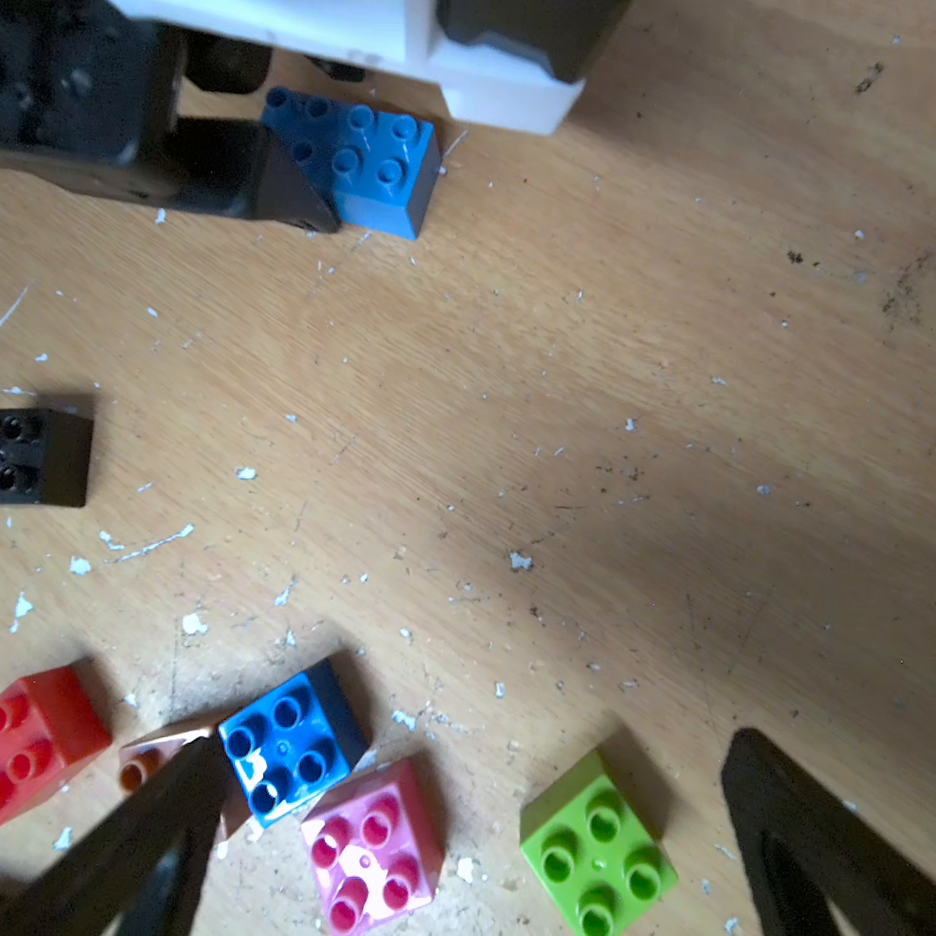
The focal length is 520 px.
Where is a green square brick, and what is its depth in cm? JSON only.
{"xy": [594, 856], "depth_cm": 14.4}
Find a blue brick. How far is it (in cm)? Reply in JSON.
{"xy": [366, 154], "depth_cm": 18.2}
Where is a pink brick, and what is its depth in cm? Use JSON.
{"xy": [376, 852], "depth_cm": 15.0}
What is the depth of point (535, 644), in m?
0.17
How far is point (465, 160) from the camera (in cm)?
20.0
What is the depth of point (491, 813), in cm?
16.6
